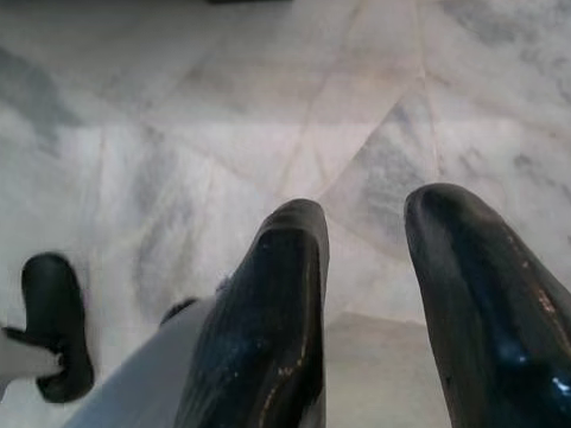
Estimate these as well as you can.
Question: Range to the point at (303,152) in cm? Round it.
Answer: 64 cm

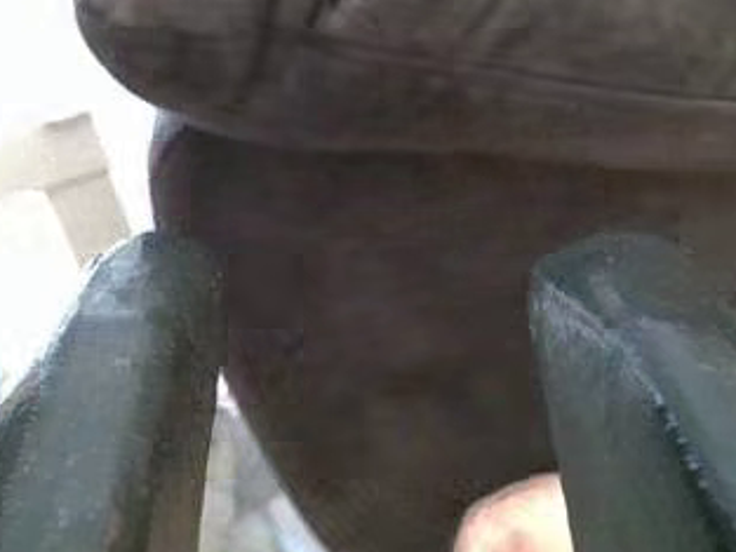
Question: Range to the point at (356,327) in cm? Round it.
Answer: 34 cm

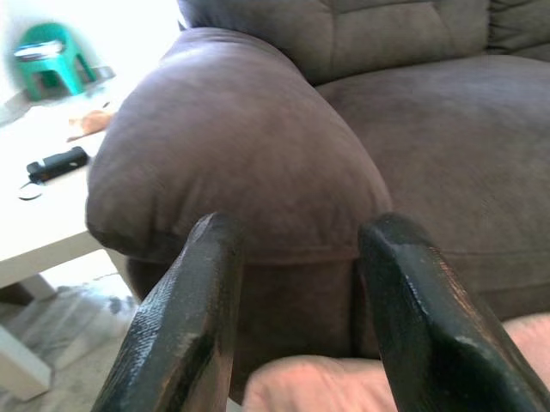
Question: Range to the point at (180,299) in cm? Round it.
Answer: 6 cm

